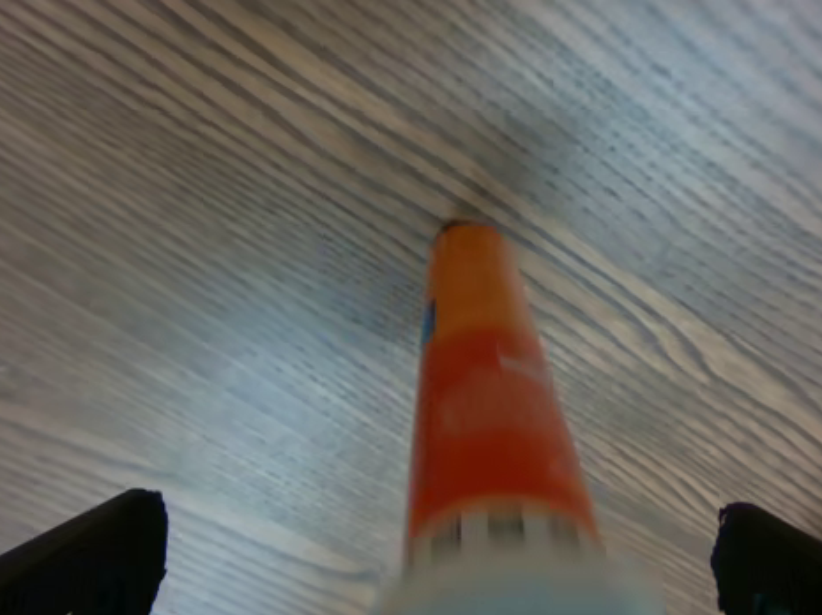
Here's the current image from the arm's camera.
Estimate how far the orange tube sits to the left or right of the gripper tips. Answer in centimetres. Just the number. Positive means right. 0.9
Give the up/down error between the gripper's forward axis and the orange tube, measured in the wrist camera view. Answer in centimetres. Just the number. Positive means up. 2.0
